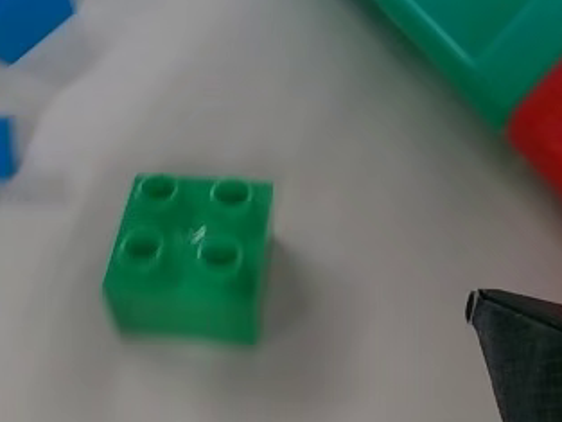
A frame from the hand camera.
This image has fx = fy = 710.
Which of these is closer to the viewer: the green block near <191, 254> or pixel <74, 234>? the green block near <191, 254>
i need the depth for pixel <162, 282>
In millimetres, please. ~135 mm
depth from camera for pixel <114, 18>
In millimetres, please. ~213 mm
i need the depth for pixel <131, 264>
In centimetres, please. ~13.4 cm
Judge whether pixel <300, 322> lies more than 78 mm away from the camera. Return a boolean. true
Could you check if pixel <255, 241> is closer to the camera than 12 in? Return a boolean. true
